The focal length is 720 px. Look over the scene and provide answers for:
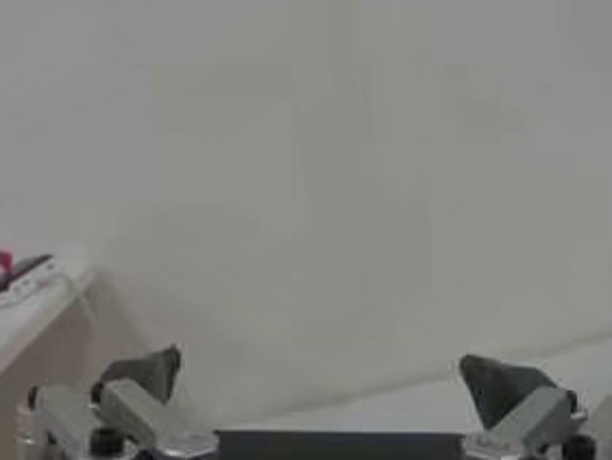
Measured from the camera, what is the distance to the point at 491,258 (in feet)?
2.221

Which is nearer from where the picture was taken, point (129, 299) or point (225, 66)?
point (225, 66)

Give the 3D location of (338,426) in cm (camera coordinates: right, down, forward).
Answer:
(3.0, 18.1, 67.8)

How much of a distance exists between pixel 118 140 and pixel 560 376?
46.0 centimetres

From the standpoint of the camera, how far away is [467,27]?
0.623 m

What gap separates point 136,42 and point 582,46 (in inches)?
15.76

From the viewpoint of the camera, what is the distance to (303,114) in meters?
0.656

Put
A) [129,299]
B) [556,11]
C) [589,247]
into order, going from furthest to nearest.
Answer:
[129,299] → [589,247] → [556,11]

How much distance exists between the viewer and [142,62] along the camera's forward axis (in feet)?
2.151

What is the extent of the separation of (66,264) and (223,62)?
0.248m

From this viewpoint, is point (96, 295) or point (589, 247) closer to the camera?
point (589, 247)

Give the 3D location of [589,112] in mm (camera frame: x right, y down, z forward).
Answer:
(251, -105, 634)

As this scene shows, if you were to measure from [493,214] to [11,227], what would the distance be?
0.468 m

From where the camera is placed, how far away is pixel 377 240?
682mm

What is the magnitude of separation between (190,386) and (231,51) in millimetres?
339

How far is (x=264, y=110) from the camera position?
0.658 metres

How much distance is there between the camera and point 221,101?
65.9cm

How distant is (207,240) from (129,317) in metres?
0.116

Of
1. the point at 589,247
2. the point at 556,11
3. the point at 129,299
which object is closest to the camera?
the point at 556,11

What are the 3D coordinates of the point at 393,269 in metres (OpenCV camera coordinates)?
(0.082, 0.036, 0.688)

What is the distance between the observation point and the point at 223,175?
67.7cm

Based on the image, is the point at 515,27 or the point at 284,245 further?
the point at 284,245

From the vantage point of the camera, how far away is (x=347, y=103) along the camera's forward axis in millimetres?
650
